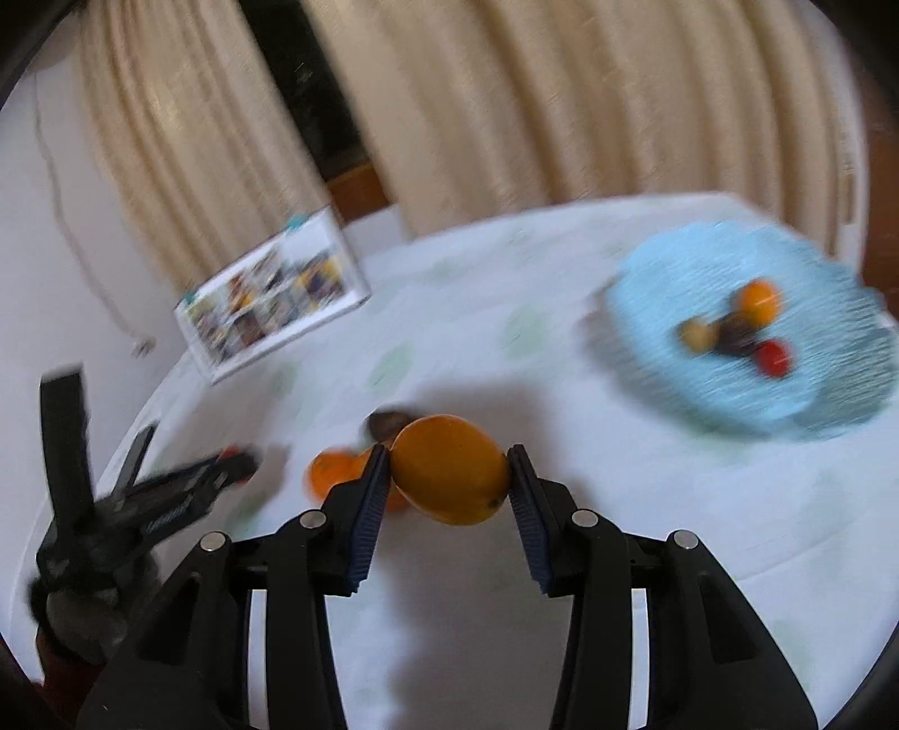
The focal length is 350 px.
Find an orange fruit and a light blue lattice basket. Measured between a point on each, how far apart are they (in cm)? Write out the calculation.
Orange fruit: pixel (448, 467), depth ≈ 10.3 cm
Light blue lattice basket: pixel (688, 272), depth ≈ 21.8 cm
Offset in the image plane ≈ 21.9 cm
Depth offset = 21.8 − 10.3 = 11.5 cm
Straight-line distance = √(offset in the image plane² + depth offset²) = √(21.9² + 11.5²) = 24.7 cm
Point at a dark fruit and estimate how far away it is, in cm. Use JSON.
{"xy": [738, 341], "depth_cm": 16.2}
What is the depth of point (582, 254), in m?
0.348
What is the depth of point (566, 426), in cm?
19.5
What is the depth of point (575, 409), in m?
0.202
